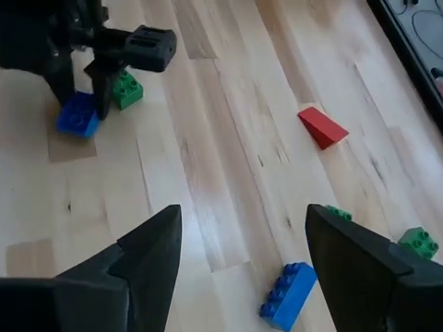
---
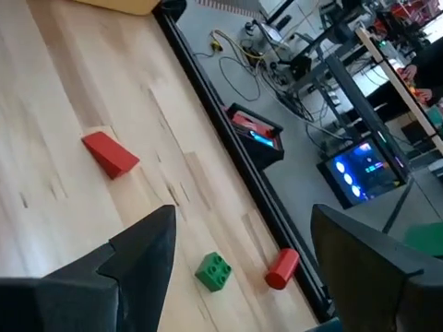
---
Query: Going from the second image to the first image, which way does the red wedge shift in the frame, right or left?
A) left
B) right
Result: B
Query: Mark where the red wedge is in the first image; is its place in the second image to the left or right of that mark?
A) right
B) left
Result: B
